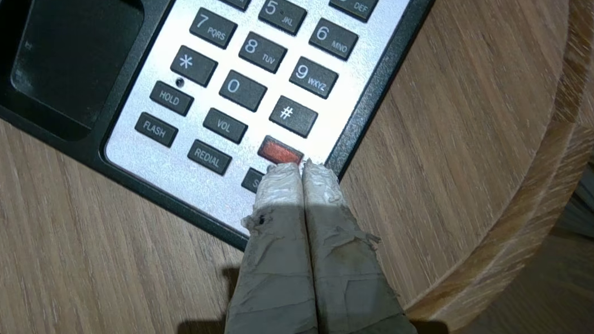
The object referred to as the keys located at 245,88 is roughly 15 mm long.
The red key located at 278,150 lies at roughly 130 mm from the camera.
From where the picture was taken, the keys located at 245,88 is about 129 mm away.
